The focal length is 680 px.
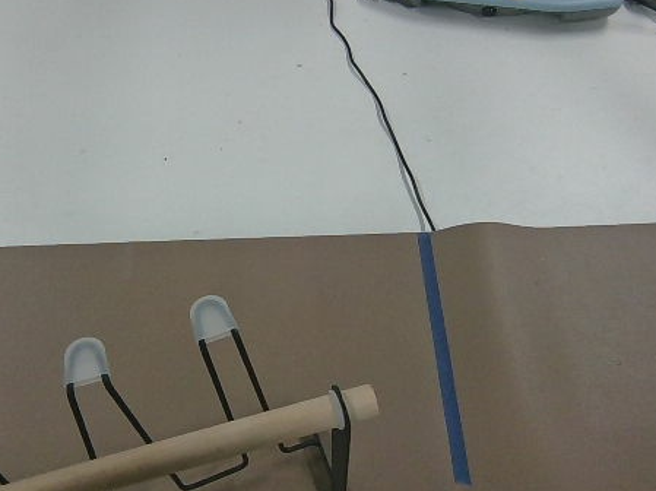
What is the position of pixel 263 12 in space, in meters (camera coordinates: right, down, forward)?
(-0.082, -0.296, 0.863)

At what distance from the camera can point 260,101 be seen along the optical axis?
2.539 ft

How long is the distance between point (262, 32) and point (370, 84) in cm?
15.8

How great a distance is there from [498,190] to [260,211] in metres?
0.244

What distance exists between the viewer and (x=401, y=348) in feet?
1.609

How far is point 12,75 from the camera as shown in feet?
2.606

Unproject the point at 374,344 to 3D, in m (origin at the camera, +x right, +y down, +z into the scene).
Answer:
(0.033, 0.071, 0.492)

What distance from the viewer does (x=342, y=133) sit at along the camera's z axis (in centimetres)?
74.8

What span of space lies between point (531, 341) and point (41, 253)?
0.380 m

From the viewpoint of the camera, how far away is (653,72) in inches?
31.77

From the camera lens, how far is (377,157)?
730 millimetres

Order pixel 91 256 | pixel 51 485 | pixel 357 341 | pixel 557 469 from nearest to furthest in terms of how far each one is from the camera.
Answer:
pixel 51 485 < pixel 557 469 < pixel 357 341 < pixel 91 256

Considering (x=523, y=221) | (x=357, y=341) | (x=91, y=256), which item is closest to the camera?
(x=357, y=341)

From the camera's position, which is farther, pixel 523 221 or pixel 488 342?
pixel 523 221

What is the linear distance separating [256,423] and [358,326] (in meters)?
0.232

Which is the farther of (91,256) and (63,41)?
(63,41)

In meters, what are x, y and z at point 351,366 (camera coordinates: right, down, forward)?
(0.016, 0.085, 0.482)

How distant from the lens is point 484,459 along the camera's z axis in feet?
1.471

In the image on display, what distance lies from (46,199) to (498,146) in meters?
0.481

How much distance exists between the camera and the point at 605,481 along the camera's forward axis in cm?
44.3

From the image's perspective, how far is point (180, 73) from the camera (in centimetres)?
79.9

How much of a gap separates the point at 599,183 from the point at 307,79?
0.338 meters

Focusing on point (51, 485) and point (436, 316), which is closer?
point (51, 485)
